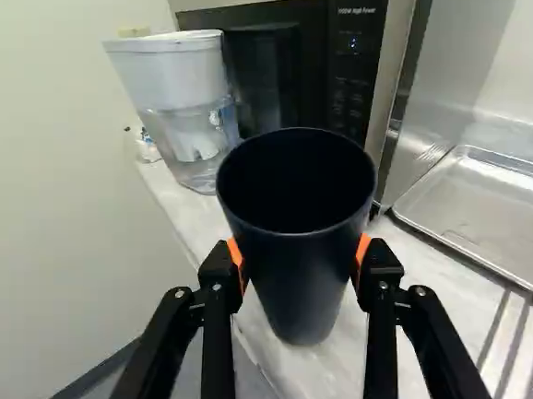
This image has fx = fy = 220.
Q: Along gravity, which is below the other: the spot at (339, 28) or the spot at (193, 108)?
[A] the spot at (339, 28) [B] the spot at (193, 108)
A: B
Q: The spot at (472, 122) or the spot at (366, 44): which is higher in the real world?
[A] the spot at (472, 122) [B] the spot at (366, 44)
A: B
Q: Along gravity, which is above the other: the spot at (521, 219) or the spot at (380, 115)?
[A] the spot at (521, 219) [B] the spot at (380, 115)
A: B
